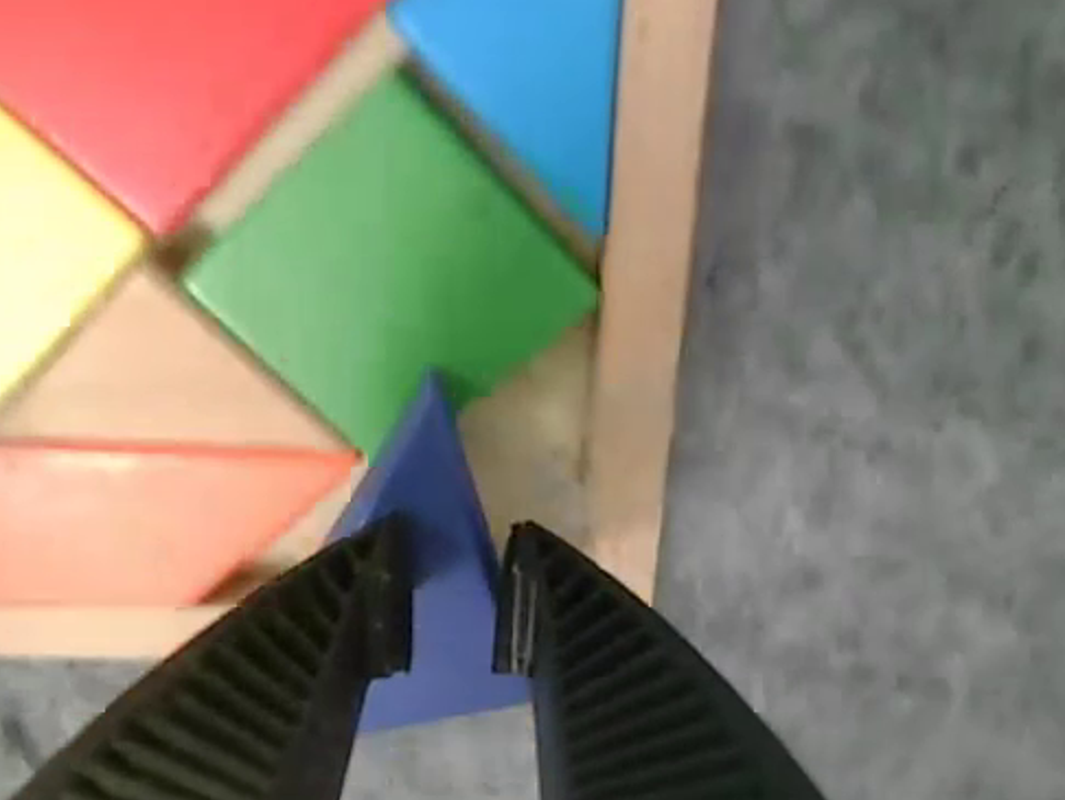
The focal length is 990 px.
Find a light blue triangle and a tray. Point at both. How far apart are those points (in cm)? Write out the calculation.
Light blue triangle: pixel (533, 47), depth ≈ 11.1 cm
Tray: pixel (658, 202), depth ≈ 11.7 cm
Difference across the image ≈ 2.2 cm
Depth difference = 11.7 - 11.1 = 0.6 cm
Straight-line distance = sqrt(difference across the image^2 + depth difference^2) = sqrt(2.2^2 + 0.6^2) = 2.3 cm
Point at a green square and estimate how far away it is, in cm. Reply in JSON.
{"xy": [391, 277], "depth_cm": 12.2}
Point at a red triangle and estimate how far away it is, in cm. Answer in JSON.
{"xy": [128, 1], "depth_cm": 10.9}
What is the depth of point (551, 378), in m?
0.130
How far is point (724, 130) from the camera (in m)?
0.114
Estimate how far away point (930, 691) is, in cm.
15.0
